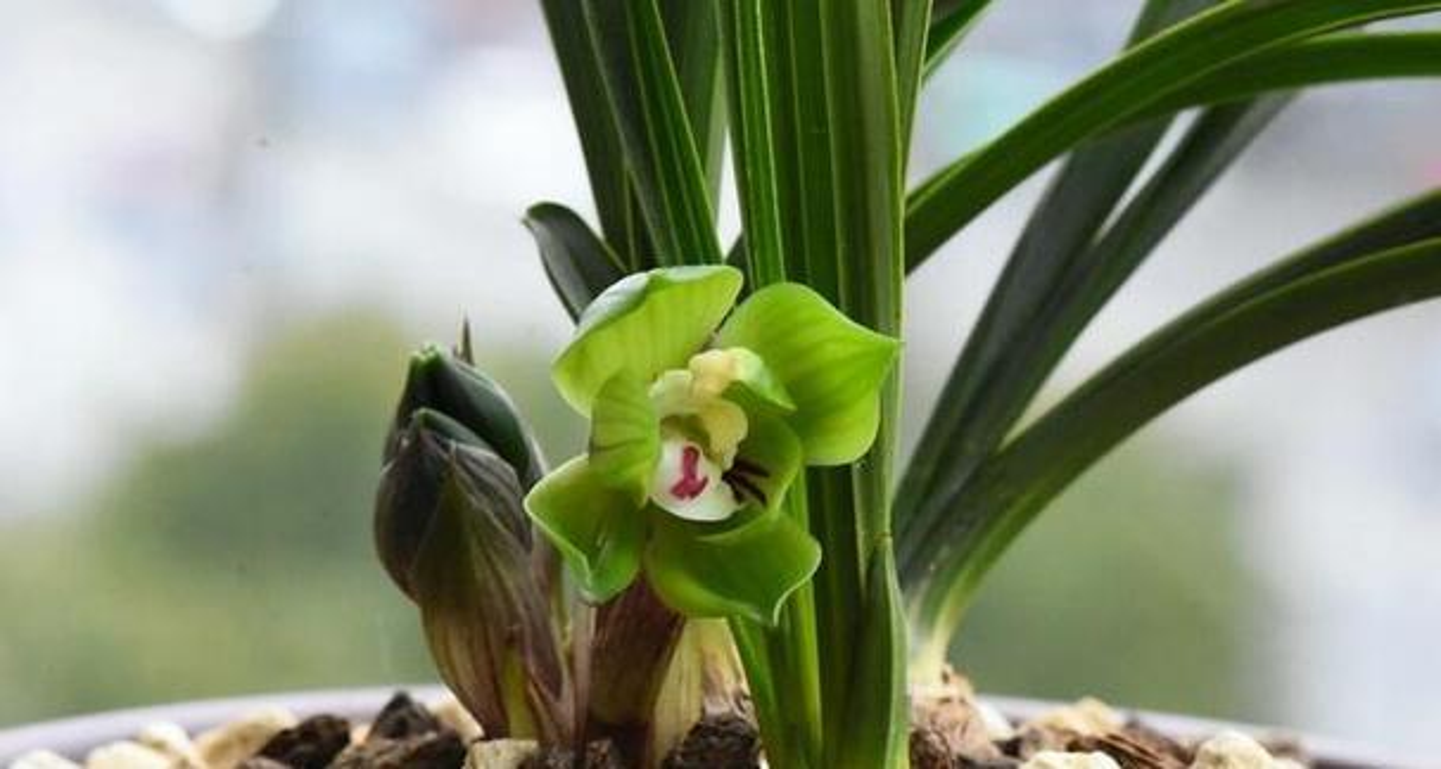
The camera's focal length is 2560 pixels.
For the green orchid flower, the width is 3.7 cm.
